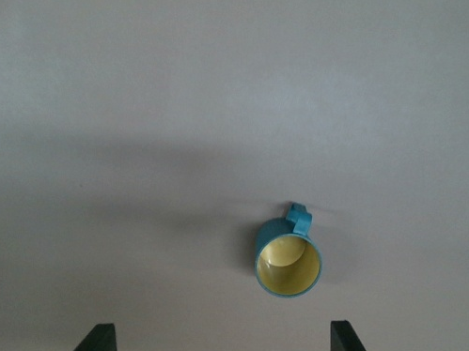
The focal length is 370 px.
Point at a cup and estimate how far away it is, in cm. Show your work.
Pixel: (288, 258)
Edges: (277, 218), (295, 296)
Size in the image = sqrt((295 - 277)^2 + (296 - 218)^2) = 80 px
Actual size ≈ 11.2 cm
Depth = focal length * actual size / size in the image = 370 * 11.2 / 80 = 51.8 cm
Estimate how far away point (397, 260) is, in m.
0.541
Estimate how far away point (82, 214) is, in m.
0.529
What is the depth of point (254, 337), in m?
0.566
